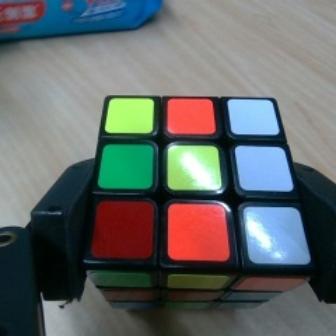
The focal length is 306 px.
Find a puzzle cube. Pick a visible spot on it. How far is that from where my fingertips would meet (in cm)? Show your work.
Where the fingertips would meet: pixel (181, 185), depth ≈ 11.2 cm
Puzzle cube: pixel (196, 185), depth ≈ 8.1 cm
Forward = object depth − fingertip depth = 8.1 − 11.2 = -3.1 cm
Right of the fingertips ≈ 0.1 cm
Down from the fingertips ≈ -0.2 cm
Total distance = √(forward² + right² + down²) = √((-3.1)² + 0.1² + (-0.2)²) = 3.1 cm
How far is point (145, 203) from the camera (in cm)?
7.8
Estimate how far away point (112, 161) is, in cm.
8.5
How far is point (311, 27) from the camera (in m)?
0.25
